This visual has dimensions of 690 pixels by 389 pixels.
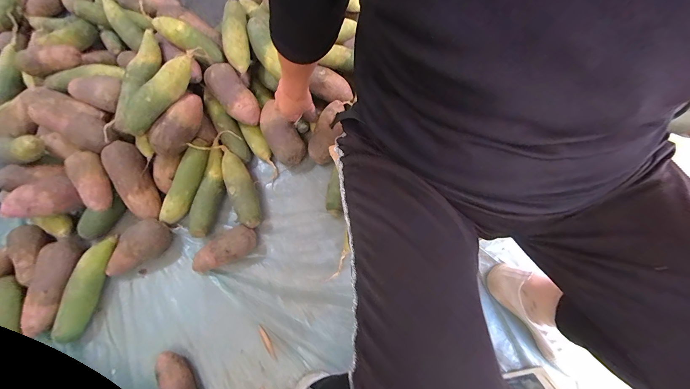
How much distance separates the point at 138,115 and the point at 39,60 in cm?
39.8

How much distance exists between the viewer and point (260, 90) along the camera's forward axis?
2.442 feet

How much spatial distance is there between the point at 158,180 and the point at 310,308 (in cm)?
44.3

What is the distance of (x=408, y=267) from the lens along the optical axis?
0.894 feet

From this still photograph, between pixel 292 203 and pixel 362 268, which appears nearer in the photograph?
pixel 362 268

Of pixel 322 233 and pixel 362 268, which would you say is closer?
pixel 362 268

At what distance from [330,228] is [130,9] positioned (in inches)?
34.89

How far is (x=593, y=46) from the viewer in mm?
156

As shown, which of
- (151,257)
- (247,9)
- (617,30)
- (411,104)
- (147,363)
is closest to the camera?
(617,30)

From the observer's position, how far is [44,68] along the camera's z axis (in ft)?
2.37

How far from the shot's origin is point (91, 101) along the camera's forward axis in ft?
2.25

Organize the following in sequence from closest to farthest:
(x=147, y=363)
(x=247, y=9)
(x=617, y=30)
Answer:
(x=617, y=30) < (x=147, y=363) < (x=247, y=9)

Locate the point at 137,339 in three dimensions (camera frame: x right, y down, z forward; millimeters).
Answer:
(-420, 294, 591)

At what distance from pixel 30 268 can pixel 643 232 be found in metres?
1.01

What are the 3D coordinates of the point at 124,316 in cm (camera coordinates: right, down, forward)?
(-45.7, 25.2, 60.5)

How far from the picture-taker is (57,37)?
749 millimetres

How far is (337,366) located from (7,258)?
71.9 cm

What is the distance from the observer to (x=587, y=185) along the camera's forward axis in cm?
25.7

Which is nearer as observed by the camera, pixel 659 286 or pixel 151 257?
pixel 659 286

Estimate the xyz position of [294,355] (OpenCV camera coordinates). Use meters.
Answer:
(-0.100, 0.316, 0.575)

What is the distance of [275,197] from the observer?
0.70 metres

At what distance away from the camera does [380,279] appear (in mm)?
269

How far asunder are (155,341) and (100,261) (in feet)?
0.67
